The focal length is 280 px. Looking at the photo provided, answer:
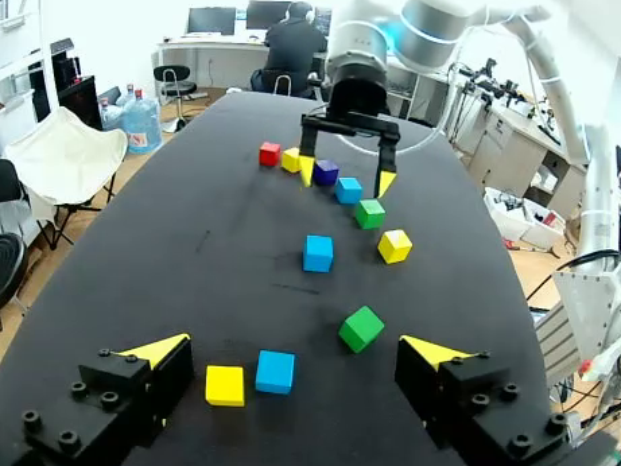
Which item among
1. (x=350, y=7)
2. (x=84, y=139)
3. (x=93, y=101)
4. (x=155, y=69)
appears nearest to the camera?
(x=350, y=7)

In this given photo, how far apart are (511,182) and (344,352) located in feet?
7.086

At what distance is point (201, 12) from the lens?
231.6cm

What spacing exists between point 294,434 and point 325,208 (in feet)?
1.029

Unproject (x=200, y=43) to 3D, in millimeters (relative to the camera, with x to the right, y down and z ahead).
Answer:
(-1009, -1796, 2091)

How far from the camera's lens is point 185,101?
8.640 feet

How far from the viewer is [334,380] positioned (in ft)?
0.803

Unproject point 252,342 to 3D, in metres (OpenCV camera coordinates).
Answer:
(-0.056, 0.108, 0.260)

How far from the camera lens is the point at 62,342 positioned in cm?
20.0

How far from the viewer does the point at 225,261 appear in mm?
327

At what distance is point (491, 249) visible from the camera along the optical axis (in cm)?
42.7

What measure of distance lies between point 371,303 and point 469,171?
228.1 centimetres

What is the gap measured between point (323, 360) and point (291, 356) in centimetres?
4.6

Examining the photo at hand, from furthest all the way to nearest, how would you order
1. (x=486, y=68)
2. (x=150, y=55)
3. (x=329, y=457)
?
1. (x=150, y=55)
2. (x=486, y=68)
3. (x=329, y=457)

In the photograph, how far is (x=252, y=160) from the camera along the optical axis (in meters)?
0.498

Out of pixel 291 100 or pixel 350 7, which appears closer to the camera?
pixel 350 7

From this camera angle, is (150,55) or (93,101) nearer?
(93,101)

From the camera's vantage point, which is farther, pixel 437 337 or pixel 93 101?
pixel 93 101

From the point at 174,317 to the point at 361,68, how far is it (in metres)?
0.361

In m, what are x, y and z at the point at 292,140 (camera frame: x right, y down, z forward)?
(-0.036, -0.196, 0.581)

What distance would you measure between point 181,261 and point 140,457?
8.94 inches

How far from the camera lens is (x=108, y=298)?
256 millimetres

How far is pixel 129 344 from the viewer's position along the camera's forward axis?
22.7 cm
